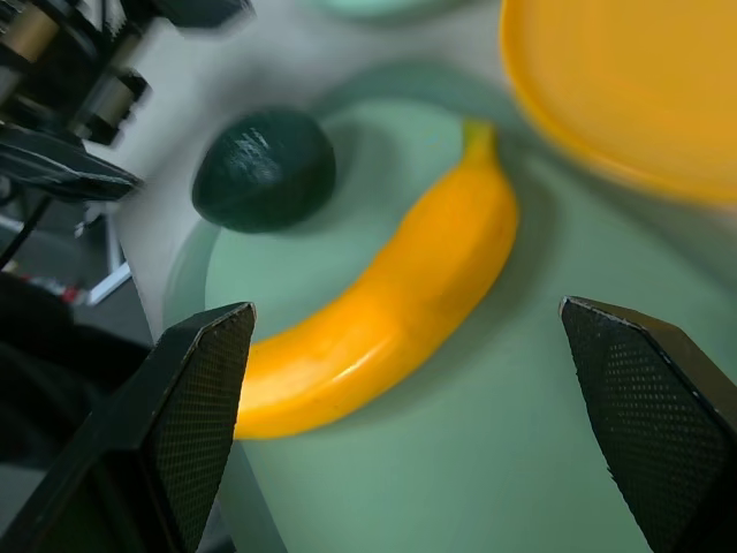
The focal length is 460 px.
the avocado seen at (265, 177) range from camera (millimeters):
194
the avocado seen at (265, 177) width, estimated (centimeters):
6.6
